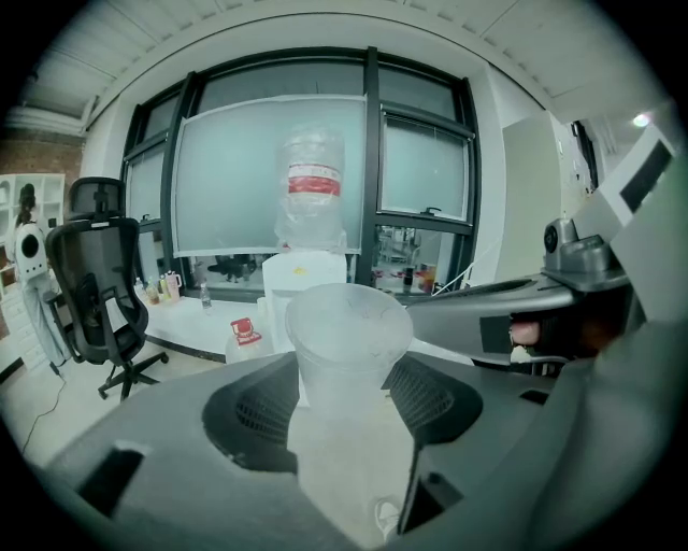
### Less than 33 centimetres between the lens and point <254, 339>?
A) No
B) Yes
A

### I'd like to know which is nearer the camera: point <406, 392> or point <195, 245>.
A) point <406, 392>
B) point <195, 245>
A

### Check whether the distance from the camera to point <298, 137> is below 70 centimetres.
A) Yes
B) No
A

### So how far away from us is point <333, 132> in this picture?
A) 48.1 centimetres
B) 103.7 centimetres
A

